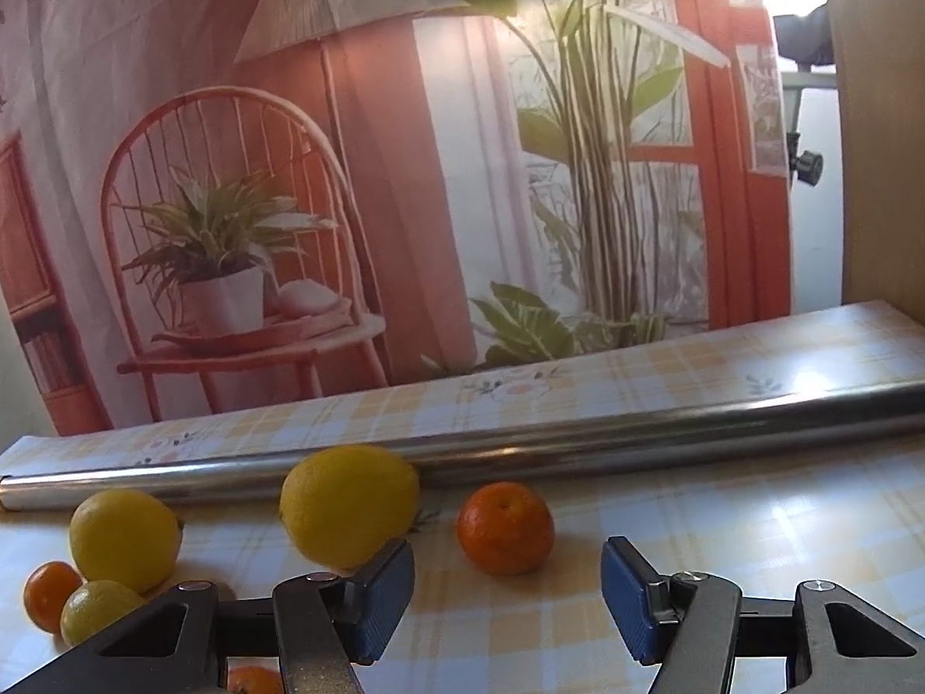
To crop this photo so the tangerine at (505,531) stays in but the lemon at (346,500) is cut off, which side should I trim from, right or left?
=> Left
Seen from the camera, does reaching the tangerine at (505,531) from its left put the hand between the lemon and the tangerine at (505,531)?
=> Yes
